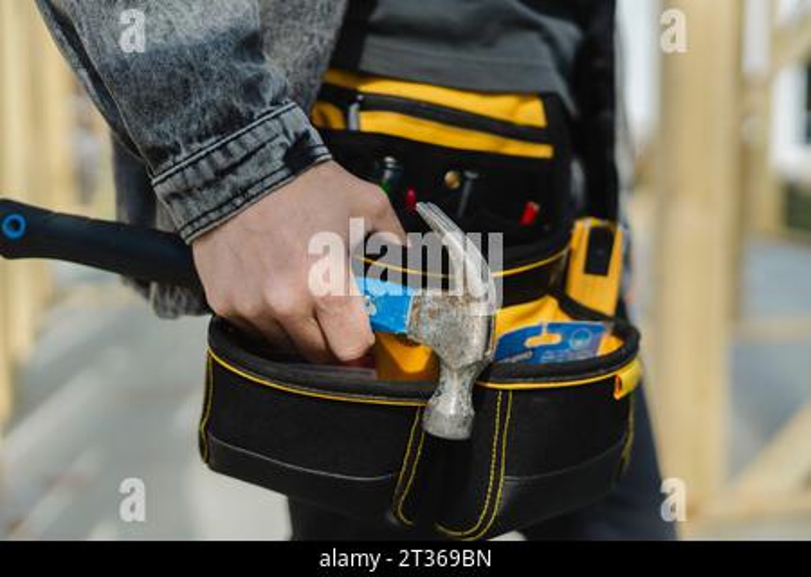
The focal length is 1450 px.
The range from the camera to the jacket cuff at (238, 170) is 81.9 centimeters.
The camera sees the spot at (528, 379) at a depth of 87.5 centimeters.
The estimated depth of the pouch pocket at (406, 464) from the camera is 86.8 centimeters.
